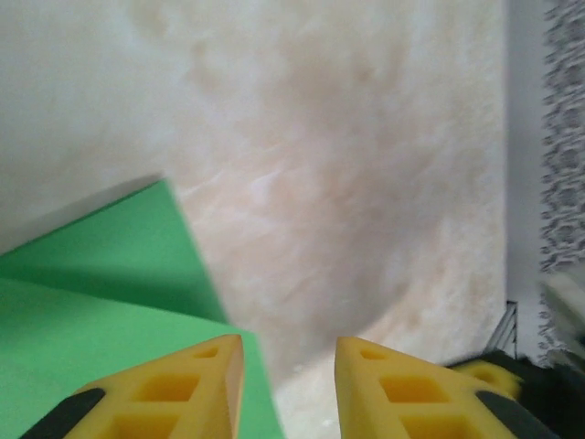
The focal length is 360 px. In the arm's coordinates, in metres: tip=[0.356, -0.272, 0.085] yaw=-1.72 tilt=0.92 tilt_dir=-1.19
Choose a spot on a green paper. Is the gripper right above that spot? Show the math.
Green paper: at (129, 251)
Going straight down, the gripper lands at: (154, 304)
Error right in the image: about -0.010 m
Error up in the image: about 0.022 m
Image right, in the arm's axes = (cos(yaw), sin(yaw)) = (cos(-1.72), sin(-1.72)) = (-0.149, -0.989)
Image up, in the arm's axes = (-sin(yaw), cos(yaw)) = (0.989, -0.149)
Move = error right * image right + error up * image up = -0.010 * (-0.149, -0.989) + 0.022 * (0.989, -0.149) = (0.023, 0.007) m
New position = tip + move = (0.356, -0.272) + (0.023, 0.007) = (0.379, -0.265) m
Length of the move = sqrt(0.023^2 + 0.007^2) = 0.024 m
Lined up (within 0.02 m)? 0.024 >= 0.02, so no
